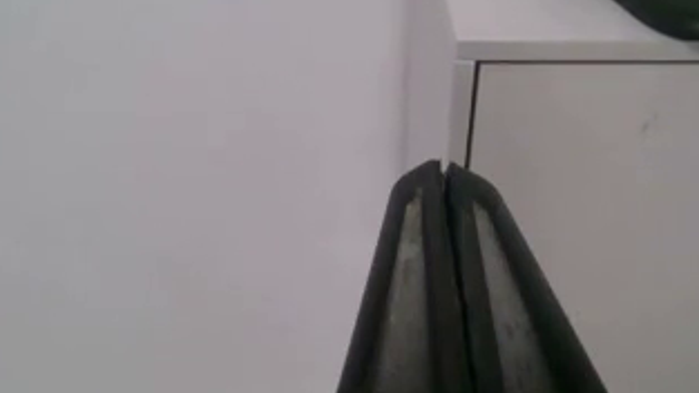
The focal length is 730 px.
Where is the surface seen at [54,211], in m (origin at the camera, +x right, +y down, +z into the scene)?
(-0.269, 0.014, 0.669)

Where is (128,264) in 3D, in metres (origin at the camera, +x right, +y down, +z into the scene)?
(-0.215, 0.067, 0.709)

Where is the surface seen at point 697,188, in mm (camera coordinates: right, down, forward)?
(165, -4, 331)

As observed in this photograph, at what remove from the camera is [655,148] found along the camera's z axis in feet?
1.036

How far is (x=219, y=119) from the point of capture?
61.2 centimetres

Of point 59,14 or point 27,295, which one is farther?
point 27,295

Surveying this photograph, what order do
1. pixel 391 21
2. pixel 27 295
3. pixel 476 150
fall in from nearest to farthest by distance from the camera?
pixel 476 150, pixel 391 21, pixel 27 295

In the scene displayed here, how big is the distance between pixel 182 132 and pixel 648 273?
0.402m

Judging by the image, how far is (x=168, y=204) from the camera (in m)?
0.666

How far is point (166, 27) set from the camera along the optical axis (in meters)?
0.565

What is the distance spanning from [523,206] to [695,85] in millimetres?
90

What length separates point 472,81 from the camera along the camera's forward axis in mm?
289

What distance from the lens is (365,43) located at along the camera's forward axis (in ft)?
1.868

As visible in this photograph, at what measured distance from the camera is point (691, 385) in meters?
0.429

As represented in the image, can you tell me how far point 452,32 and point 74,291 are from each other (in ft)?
1.859

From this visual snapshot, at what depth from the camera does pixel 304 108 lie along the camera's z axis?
1.985 feet

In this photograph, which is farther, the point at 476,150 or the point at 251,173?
the point at 251,173

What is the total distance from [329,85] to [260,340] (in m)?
0.320

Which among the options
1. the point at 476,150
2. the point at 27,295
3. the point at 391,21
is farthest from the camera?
the point at 27,295

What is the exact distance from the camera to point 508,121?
0.303 m

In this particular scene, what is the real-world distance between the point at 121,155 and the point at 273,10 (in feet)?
0.627

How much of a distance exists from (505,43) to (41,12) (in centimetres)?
41.0

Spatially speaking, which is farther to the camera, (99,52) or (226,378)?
(226,378)
